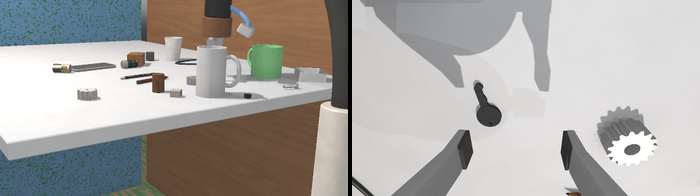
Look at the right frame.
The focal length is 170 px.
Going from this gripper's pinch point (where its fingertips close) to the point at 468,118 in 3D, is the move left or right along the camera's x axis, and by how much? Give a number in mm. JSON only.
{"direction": "left", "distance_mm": 49}

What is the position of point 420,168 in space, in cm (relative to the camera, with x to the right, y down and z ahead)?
(-12.7, 8.5, 19.9)

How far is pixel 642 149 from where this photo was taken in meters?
0.145

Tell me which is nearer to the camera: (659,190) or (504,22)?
(504,22)

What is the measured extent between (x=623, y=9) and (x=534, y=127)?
11.6 cm

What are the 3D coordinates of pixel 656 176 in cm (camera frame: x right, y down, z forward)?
(14.8, 8.8, 18.7)

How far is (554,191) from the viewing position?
0.685 feet

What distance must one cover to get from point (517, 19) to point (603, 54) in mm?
69

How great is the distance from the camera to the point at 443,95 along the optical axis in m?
0.149

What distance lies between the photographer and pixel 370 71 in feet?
0.463

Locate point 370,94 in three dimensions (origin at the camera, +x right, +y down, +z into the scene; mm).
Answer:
(-143, -3, 153)

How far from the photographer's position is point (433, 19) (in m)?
0.120

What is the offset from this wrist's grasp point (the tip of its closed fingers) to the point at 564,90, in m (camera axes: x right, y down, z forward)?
(0.039, -0.036, 0.027)

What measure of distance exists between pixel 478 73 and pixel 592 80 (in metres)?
0.095

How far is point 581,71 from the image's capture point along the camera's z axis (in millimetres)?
133

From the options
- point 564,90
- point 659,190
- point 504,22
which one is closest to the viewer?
point 504,22

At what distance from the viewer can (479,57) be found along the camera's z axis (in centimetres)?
13.1

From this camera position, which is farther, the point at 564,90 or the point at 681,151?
the point at 681,151

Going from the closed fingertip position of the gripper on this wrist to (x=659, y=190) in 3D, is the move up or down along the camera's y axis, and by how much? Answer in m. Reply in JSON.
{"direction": "down", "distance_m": 0.080}

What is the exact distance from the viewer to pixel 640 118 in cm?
15.2

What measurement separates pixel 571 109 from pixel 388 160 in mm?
217

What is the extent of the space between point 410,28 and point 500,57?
0.226ft

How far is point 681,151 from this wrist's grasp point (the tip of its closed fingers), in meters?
0.175

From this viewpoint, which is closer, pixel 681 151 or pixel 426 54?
pixel 426 54

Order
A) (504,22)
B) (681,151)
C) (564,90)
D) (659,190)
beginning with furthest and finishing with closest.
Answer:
(659,190)
(681,151)
(564,90)
(504,22)

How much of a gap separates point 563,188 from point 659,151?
0.112 meters

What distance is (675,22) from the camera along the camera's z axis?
4.48 inches
